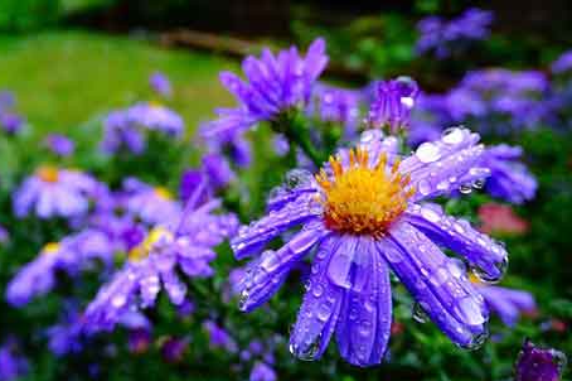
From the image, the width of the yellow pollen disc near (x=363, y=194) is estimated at 0.012 meters.
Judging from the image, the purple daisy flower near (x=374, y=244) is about 0.039 meters long.
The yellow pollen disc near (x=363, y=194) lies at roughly 0.141 meters from the camera.
